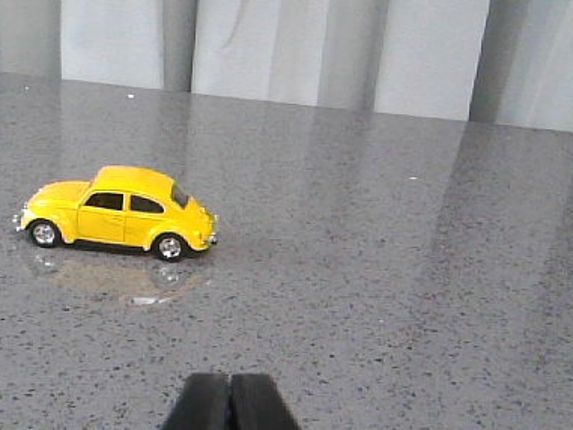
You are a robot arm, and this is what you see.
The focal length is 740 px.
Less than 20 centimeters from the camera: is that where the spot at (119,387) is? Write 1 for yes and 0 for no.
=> 0
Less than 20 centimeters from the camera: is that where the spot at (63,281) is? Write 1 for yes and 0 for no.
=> 0
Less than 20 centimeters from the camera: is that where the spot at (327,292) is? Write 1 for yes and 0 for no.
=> 0
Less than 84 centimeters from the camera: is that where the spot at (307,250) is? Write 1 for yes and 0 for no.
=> 1
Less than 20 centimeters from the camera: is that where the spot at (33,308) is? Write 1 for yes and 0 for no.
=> 0
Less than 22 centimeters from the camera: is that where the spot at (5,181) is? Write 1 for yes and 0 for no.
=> 0
